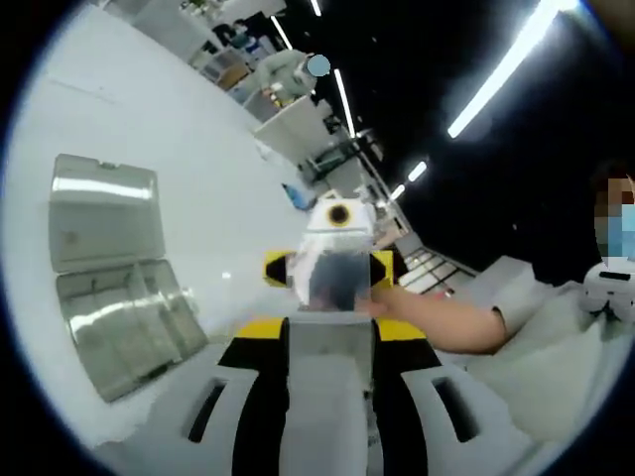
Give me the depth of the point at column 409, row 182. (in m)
The depth is 4.929 m.
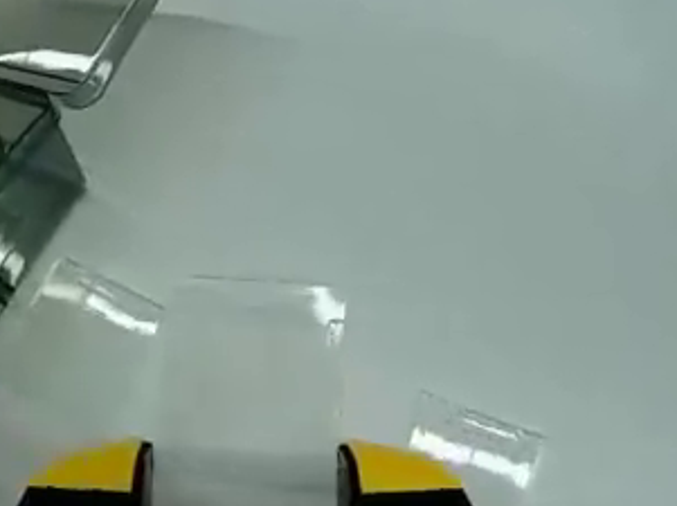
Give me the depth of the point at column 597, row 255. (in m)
The depth is 0.185 m.
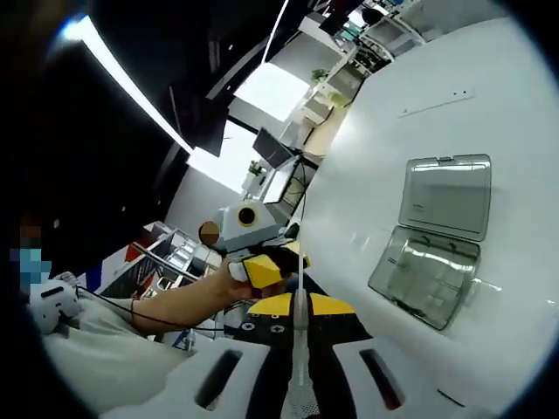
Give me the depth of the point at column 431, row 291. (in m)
The depth is 0.205 m.
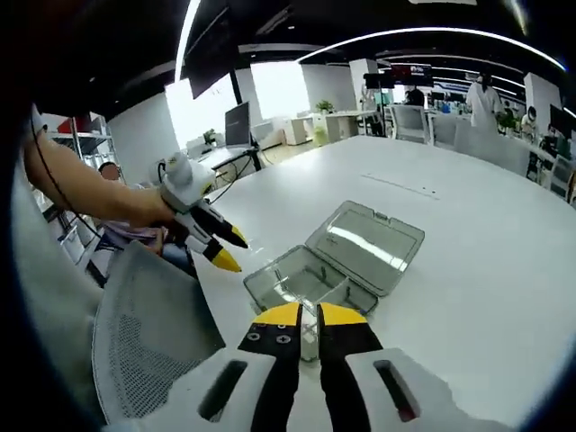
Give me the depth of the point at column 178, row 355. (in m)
The depth is 0.170 m.
